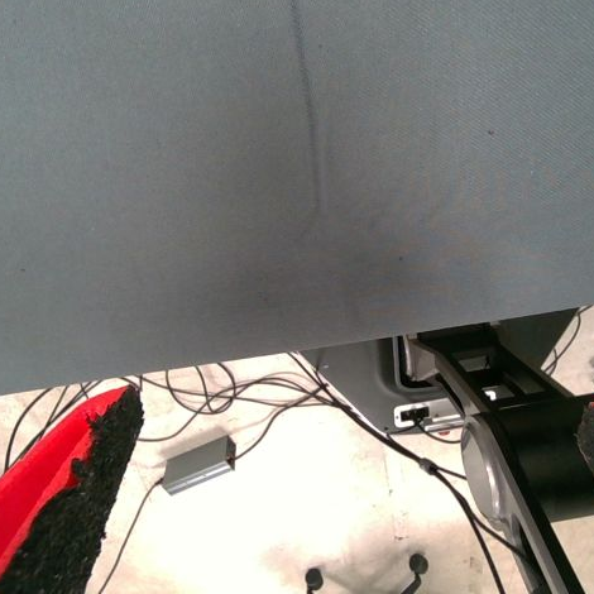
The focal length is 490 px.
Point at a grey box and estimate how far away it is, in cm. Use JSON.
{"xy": [205, 461], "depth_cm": 139.1}
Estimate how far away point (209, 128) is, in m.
0.185
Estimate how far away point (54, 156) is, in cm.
18.4
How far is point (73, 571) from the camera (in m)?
0.072
